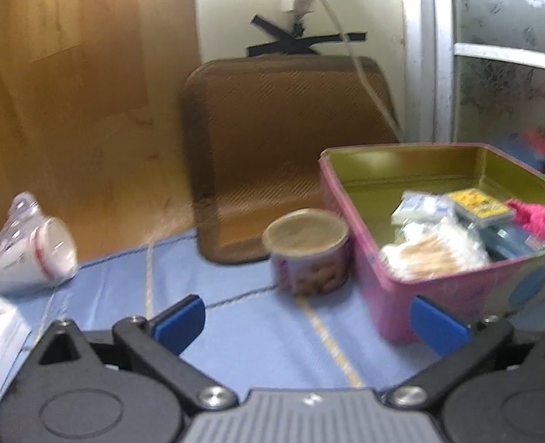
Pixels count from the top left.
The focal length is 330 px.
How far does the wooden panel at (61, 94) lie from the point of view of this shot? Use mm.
The wooden panel at (61, 94) sits about 384 millimeters away.
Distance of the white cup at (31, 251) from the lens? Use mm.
Roughly 360 millimeters from the viewpoint.
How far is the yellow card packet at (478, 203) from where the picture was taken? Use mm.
About 334 millimeters.
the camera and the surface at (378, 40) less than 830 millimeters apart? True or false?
true
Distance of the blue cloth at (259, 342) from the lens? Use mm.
Its depth is about 274 millimeters.
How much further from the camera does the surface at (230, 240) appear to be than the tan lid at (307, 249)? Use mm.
128 millimeters more distance.
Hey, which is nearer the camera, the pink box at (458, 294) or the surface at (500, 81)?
The pink box at (458, 294) is the nearer one.
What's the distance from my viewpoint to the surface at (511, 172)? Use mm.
I'd say 407 millimeters.
